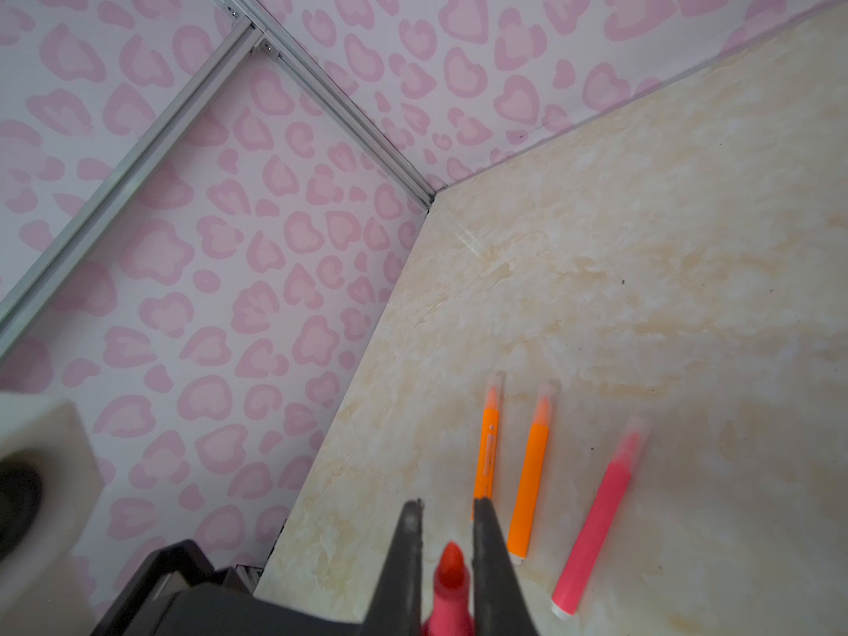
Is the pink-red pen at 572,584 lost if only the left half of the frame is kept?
yes
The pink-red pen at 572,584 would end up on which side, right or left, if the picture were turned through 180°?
left
